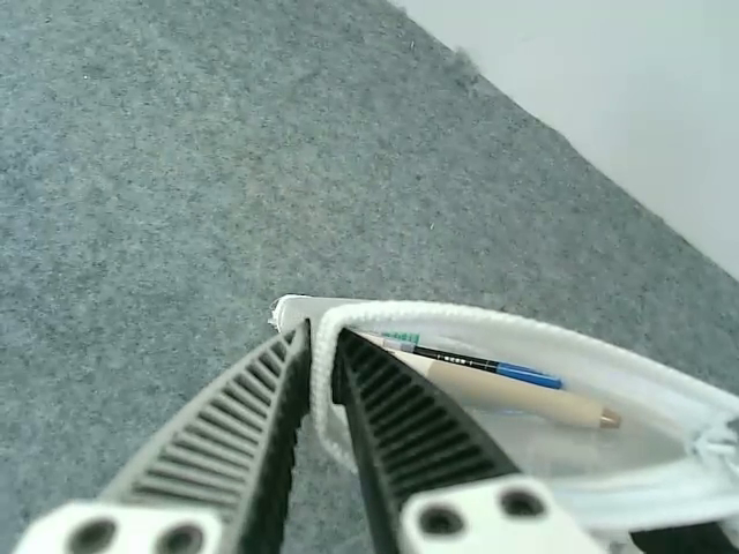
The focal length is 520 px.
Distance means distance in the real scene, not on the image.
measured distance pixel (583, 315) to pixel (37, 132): 38.9 centimeters
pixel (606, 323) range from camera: 39.3 centimeters
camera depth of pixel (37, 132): 32.0 centimeters
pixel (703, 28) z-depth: 34.4 centimeters
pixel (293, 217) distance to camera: 35.6 centimeters
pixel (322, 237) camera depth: 35.6 centimeters
